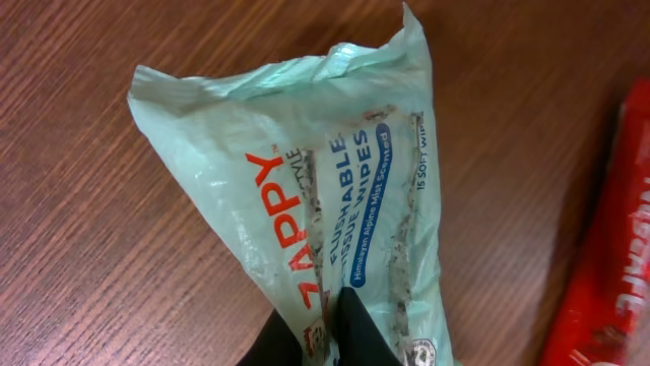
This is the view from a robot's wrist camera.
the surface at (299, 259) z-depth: 70 mm
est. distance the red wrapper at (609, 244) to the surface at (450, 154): 64 mm
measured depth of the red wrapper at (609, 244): 116 mm
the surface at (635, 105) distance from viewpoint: 118 mm
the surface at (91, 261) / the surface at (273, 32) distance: 104 mm
